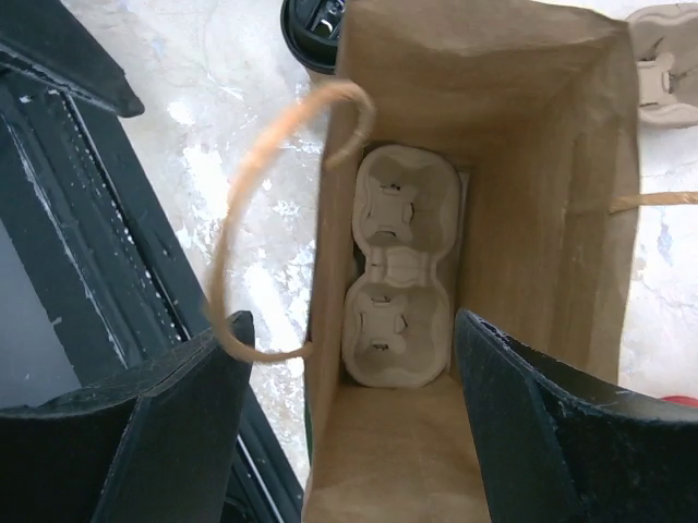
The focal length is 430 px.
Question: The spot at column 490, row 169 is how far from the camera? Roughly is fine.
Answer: It's about 14 in away.

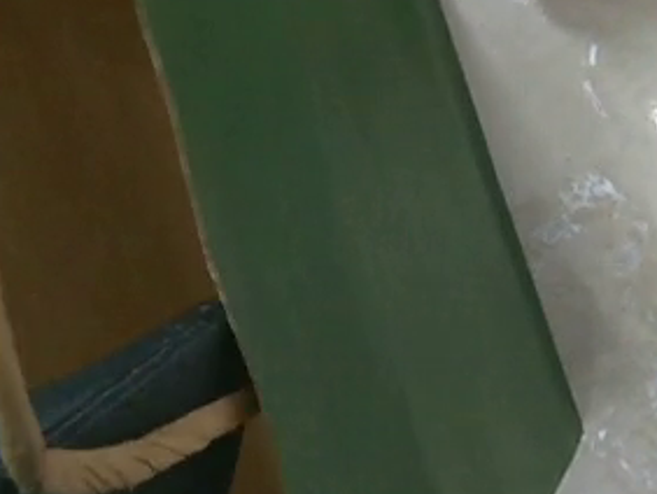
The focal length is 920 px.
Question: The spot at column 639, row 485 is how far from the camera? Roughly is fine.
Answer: It's about 15 in away.

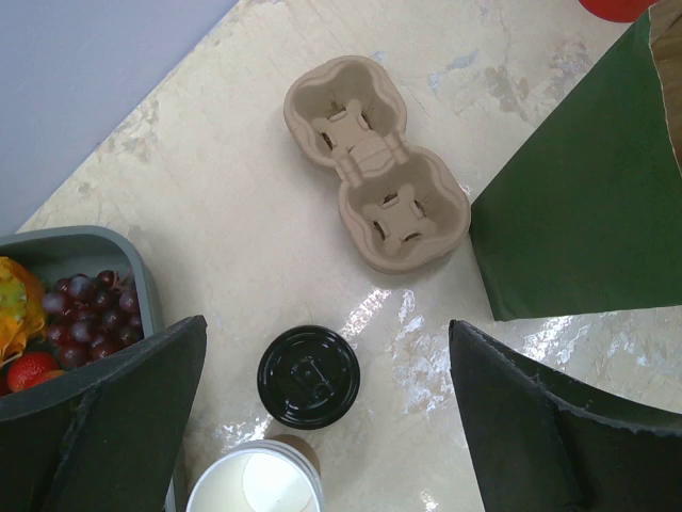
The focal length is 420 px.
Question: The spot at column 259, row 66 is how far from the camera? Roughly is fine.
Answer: It's about 18 in away.

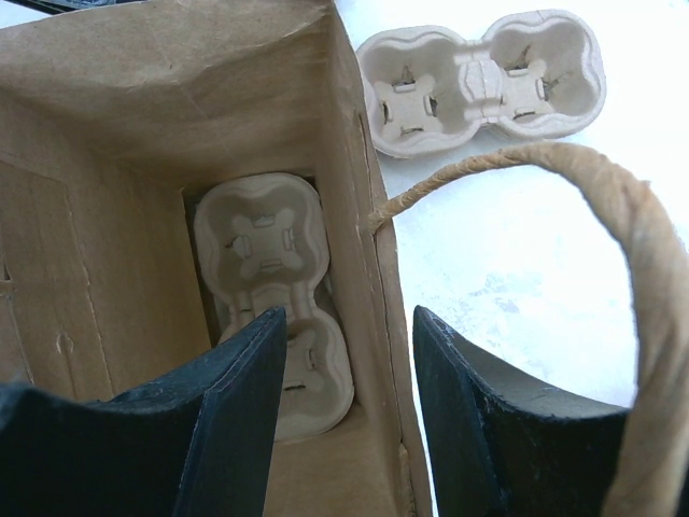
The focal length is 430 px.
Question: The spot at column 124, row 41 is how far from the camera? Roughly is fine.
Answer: It's about 6 in away.

